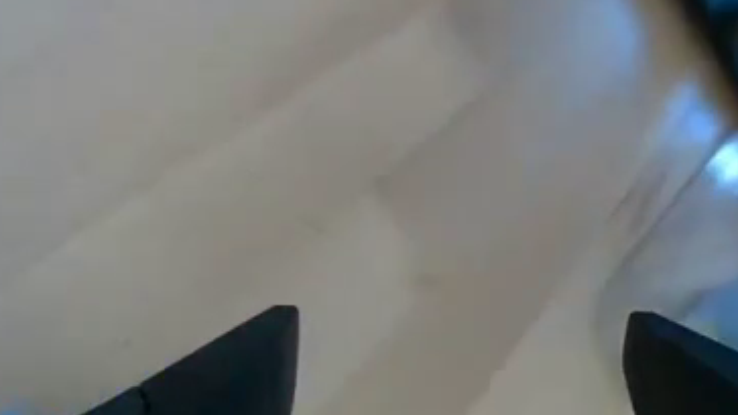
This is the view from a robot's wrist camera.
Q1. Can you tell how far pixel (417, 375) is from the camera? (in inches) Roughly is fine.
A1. Approx. 10 inches

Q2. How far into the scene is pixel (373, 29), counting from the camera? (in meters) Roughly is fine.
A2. Approx. 0.30 meters

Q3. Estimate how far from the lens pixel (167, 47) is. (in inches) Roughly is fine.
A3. Approx. 9 inches

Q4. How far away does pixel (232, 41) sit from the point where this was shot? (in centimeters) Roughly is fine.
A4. Approx. 26 centimeters

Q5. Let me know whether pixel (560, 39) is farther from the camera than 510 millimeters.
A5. No

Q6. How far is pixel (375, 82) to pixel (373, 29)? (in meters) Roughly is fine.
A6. Approx. 0.03 meters

